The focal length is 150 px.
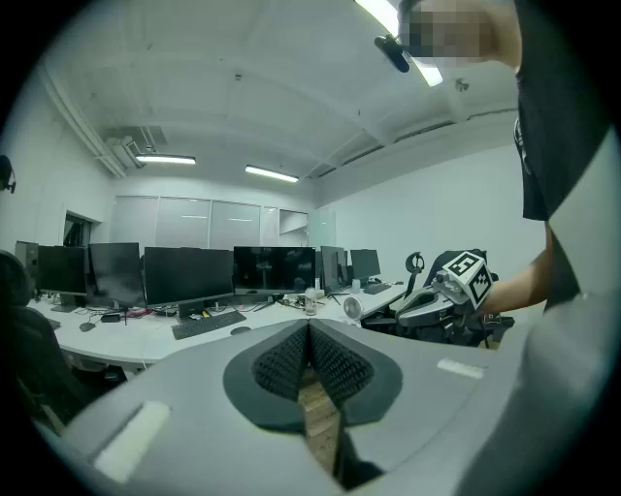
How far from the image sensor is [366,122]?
6.725ft

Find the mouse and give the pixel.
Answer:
[240,330]

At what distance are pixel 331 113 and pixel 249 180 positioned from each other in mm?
2423

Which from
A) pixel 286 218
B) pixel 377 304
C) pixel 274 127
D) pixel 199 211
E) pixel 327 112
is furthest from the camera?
pixel 286 218

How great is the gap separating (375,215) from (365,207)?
1.038ft

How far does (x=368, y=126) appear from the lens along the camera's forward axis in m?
2.113

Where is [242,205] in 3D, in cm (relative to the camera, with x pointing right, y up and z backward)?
(-166.5, 101.8, -330.0)

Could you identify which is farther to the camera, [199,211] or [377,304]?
[199,211]

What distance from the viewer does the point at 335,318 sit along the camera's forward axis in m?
0.870

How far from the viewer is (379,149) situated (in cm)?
271.8

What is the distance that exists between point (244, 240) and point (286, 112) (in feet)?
9.355

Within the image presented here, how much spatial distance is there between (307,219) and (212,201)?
101.47 inches

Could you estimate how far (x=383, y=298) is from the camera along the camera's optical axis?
118.3 centimetres

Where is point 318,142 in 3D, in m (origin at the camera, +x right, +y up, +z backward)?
(0.185, 2.394, -2.916)

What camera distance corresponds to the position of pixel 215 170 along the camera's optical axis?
2907 millimetres

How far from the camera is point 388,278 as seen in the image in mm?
2599

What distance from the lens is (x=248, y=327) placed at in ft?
2.245
